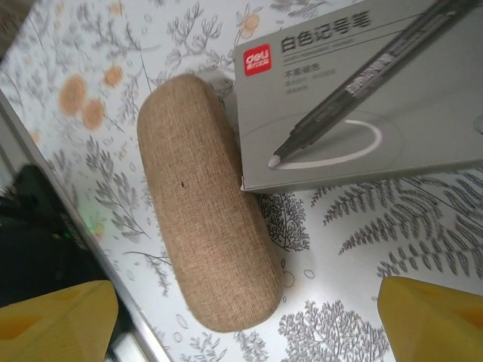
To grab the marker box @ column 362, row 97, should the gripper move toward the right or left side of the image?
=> right
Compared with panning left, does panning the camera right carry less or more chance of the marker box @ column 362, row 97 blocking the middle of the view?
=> more
